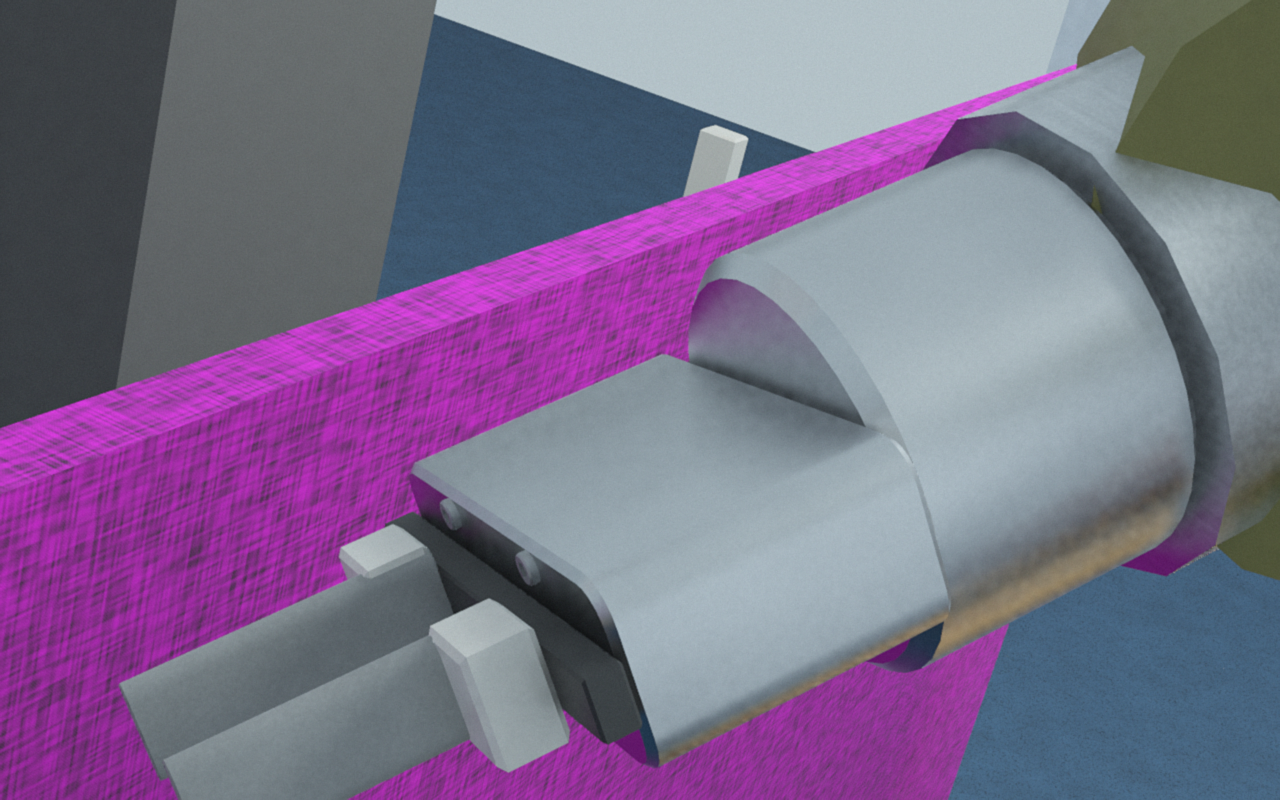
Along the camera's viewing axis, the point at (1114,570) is 336 cm out.
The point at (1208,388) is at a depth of 30 cm.
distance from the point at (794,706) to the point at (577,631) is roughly 76 cm
